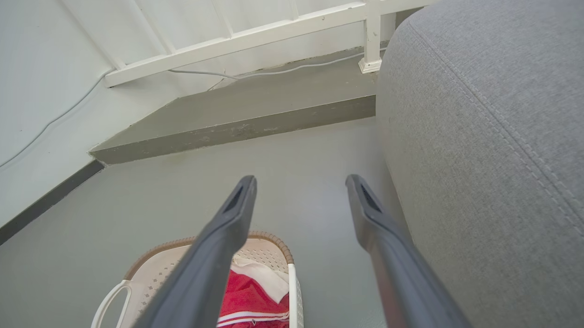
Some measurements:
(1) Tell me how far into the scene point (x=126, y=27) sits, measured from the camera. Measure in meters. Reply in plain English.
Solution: 0.70m.
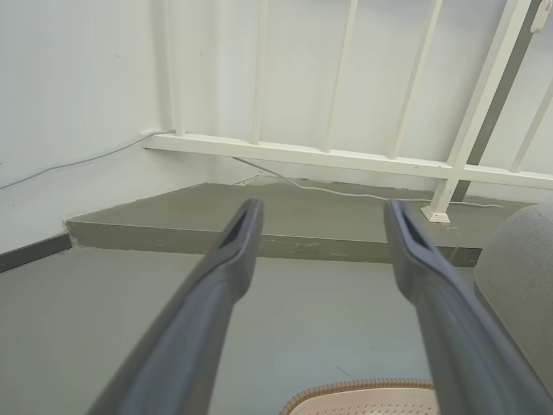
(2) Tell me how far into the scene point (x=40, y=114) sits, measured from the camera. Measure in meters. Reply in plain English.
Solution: 0.61m.
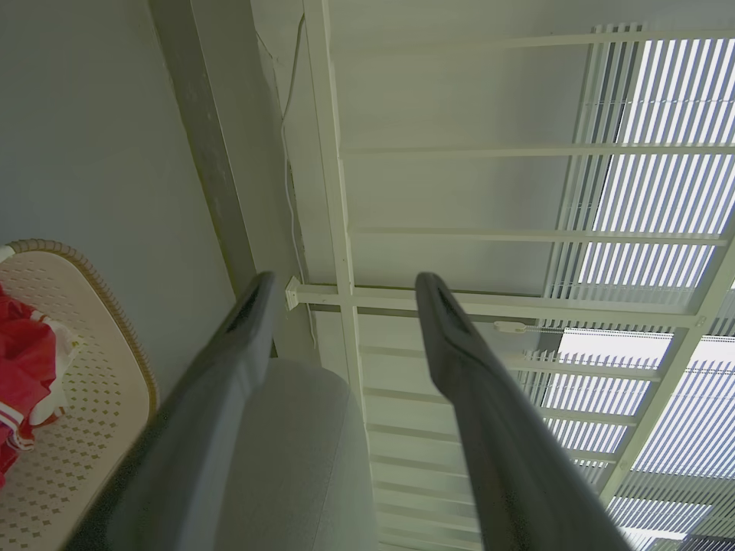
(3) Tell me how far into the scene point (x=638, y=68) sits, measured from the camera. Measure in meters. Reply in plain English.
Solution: 0.76m.
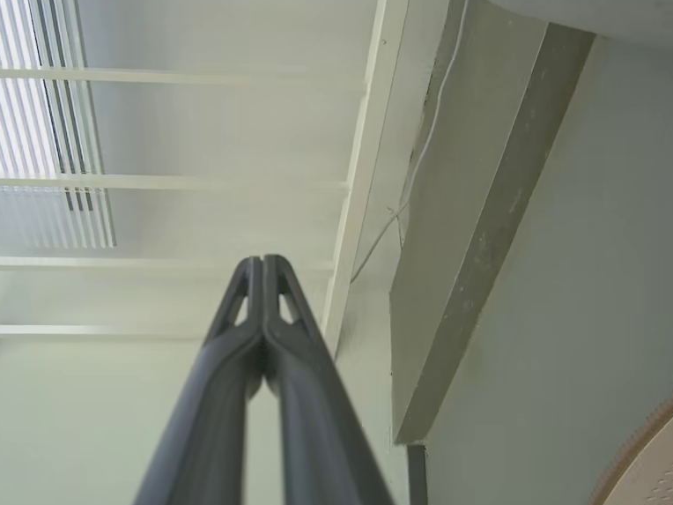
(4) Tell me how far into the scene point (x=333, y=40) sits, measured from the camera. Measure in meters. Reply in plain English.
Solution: 0.91m.
